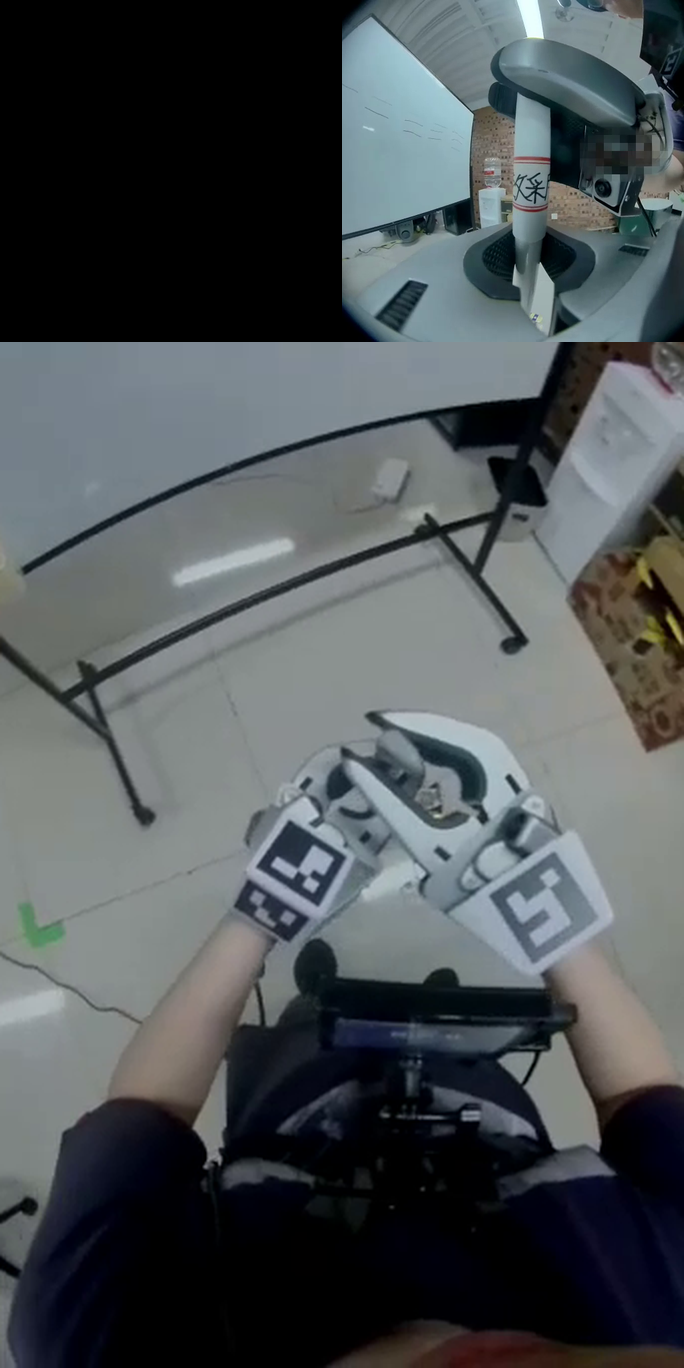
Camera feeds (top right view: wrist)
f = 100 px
the depth at point (x=510, y=198)?
1.31 meters
Estimate the distance from the camera to point (x=499, y=191).
1.37 meters
How long would a straight line from point (x=585, y=201) to point (x=567, y=194) be?
0.31 meters
For this image, is the camera closer to point (x=505, y=159) or not, when compared with point (x=567, y=194)?
no
Compare point (x=478, y=139) with point (x=585, y=201): which one is closer to the camera?
point (x=585, y=201)
how far point (x=478, y=139) from point (x=499, y=191)
1.10 meters
what is distance of point (x=550, y=192) to the camera
1.43 meters
